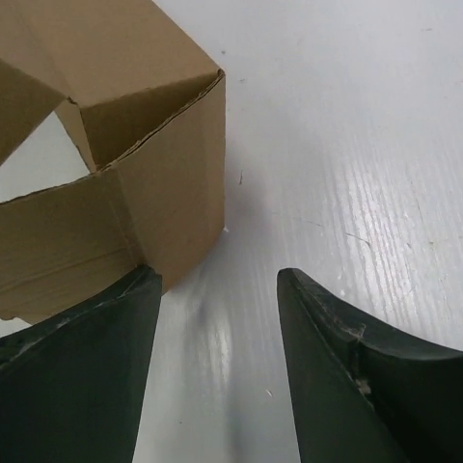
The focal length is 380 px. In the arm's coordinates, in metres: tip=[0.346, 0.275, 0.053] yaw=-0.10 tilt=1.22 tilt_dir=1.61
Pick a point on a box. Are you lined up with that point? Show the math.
Box: pixel (136, 94)
Where the gripper would land if lowered vertically: (246, 292)
Offset right in the picture: about -0.003 m
Offset up in the picture: about 0.042 m
Picture right, in the arm's axes = (cos(yaw), sin(yaw)) = (cos(-0.10), sin(-0.10)) = (0.995, -0.100)
Picture up, in the arm's axes = (-sin(yaw), cos(yaw)) = (0.100, 0.995)
Move = offset right * picture right + offset up * picture up = -0.003 * (0.995, -0.100) + 0.042 * (0.100, 0.995) = (0.001, 0.042) m
Target = tip + move = (0.346, 0.275) + (0.001, 0.042) = (0.347, 0.317) m
Length of the move = sqrt(0.001^2 + 0.042^2) = 0.042 m
Lined up (within 0.02 m)? 0.042 >= 0.02, so no
